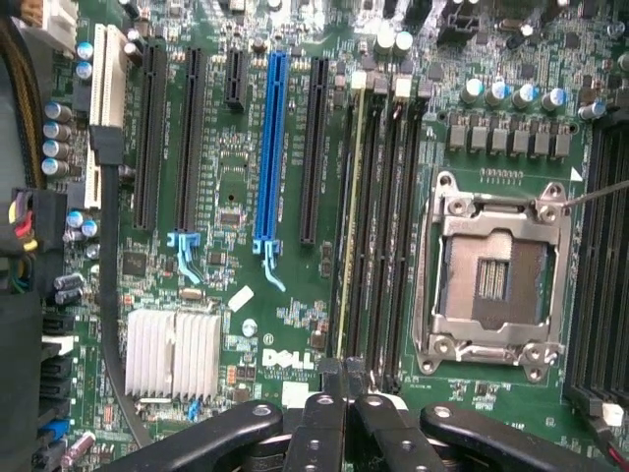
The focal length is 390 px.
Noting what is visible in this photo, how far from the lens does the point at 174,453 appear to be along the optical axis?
0.266 feet

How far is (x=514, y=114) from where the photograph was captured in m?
0.20

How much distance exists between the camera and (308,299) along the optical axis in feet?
0.65

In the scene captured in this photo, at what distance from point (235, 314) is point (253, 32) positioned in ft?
0.47

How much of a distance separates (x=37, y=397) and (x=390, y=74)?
9.01 inches

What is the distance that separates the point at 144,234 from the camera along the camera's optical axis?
0.652ft

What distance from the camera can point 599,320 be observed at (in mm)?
196

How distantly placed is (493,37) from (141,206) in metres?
0.20

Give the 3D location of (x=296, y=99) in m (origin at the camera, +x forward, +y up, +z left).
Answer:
(0.195, 0.071, 0.009)

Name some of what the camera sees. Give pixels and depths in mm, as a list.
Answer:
- empty processor socket (491, 276): 195 mm
- silver heatsink (172, 355): 192 mm
- ram stick (348, 226): 195 mm

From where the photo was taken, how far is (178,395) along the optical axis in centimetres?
19.6

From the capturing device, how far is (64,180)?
0.20 m

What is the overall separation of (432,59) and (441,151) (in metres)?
0.05

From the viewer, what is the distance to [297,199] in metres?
0.20

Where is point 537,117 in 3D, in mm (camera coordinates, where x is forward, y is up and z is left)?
(195, 63, -114)
